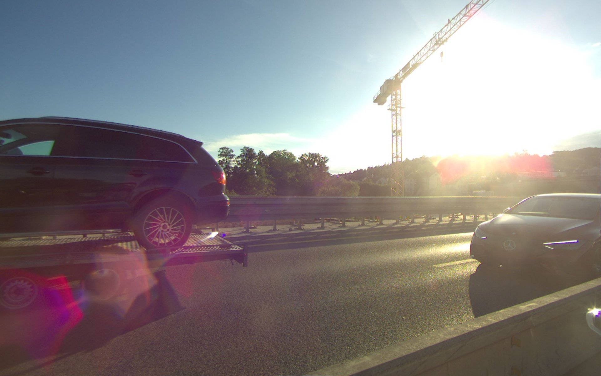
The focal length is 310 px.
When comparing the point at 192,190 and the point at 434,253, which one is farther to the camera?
the point at 434,253

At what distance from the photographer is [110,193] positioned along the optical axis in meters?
4.02

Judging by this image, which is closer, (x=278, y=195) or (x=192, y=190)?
(x=192, y=190)

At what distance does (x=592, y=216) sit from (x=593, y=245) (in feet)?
3.19

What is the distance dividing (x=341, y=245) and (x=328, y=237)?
1.13m

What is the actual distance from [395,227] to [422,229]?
961 millimetres

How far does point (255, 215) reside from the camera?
5144mm

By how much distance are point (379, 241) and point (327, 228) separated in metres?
2.42

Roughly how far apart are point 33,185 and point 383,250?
257 inches

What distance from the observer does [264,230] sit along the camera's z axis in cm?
660

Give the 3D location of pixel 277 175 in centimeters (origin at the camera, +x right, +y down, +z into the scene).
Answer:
(-44, -25, 544)

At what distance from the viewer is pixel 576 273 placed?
5.69 m

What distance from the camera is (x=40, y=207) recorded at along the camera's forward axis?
12.1 feet

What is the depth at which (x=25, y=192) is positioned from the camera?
11.7ft

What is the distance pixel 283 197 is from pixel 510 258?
5075 mm

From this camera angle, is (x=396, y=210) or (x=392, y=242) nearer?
(x=392, y=242)

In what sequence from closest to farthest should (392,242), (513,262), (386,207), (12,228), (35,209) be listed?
(12,228) → (35,209) → (513,262) → (392,242) → (386,207)

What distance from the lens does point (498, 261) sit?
21.7 ft

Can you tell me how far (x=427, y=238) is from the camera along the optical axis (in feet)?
30.2

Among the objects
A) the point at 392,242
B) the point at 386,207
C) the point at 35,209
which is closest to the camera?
the point at 35,209

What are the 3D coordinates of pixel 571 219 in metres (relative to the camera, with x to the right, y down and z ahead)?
(5.12, 0.54, 5.88)

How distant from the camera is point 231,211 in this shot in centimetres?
488

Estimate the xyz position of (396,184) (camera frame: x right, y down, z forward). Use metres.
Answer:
(21.28, -1.28, 69.86)
